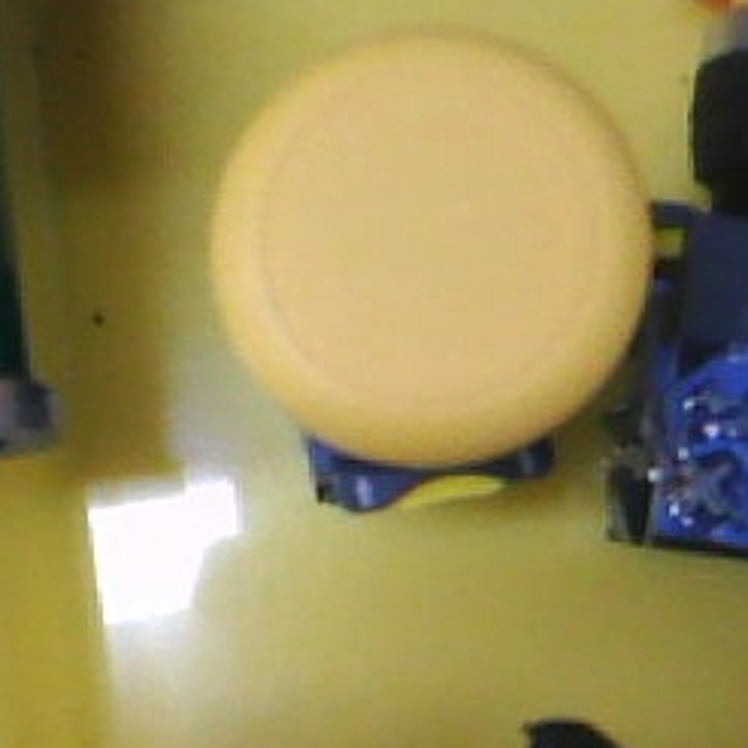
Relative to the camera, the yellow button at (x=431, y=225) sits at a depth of 5 in.
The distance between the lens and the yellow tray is 8 in.
